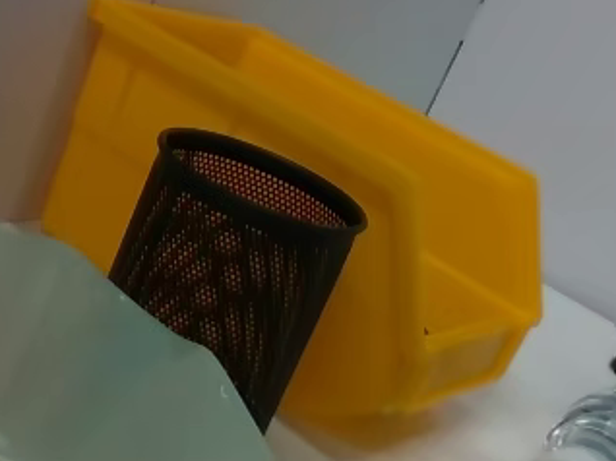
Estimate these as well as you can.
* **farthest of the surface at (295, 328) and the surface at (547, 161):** surface at (547, 161)
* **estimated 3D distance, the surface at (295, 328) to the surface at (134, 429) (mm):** 78
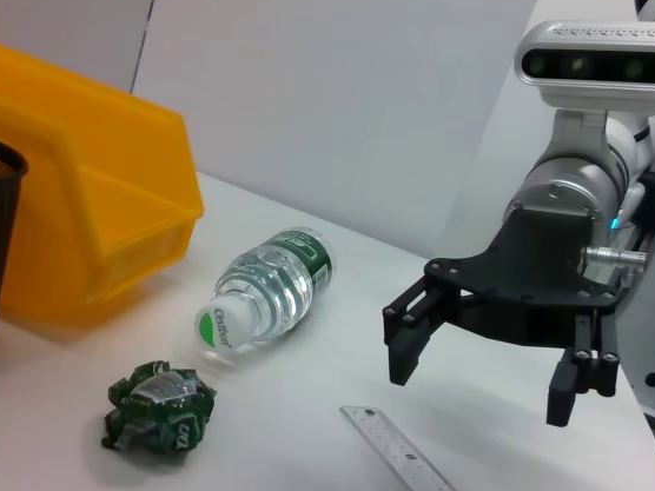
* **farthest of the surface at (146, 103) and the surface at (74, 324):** surface at (146, 103)
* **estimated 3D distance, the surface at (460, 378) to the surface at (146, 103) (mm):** 303
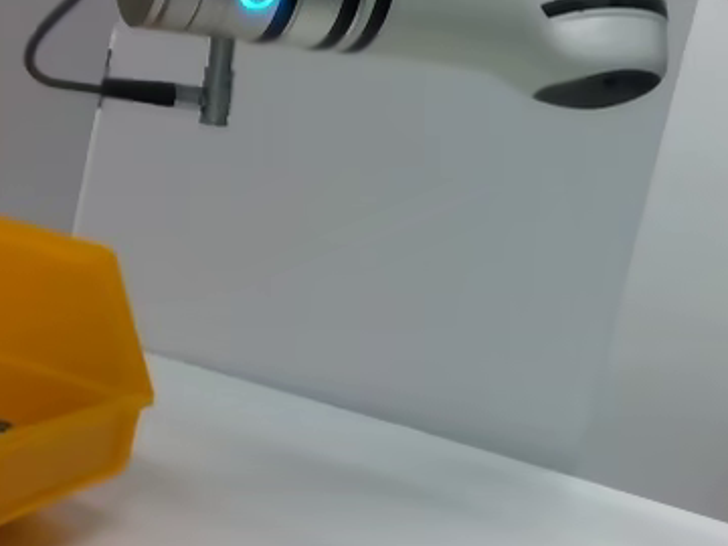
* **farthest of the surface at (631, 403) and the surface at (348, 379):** surface at (631, 403)
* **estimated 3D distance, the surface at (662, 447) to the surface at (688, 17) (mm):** 1762
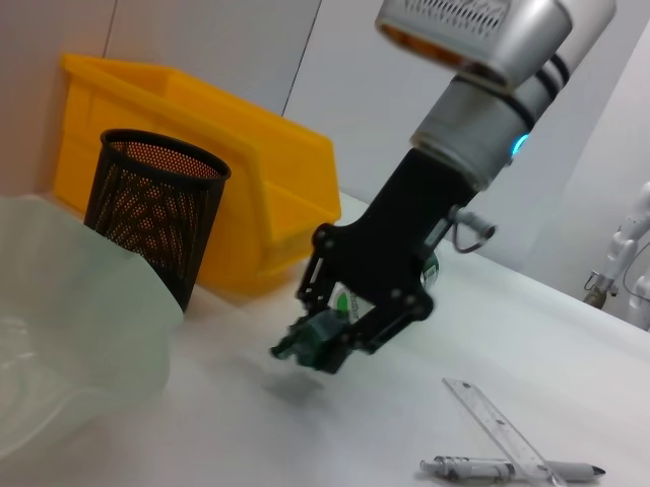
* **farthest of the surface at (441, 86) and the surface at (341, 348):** surface at (441, 86)
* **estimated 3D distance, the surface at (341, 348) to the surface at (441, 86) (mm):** 562
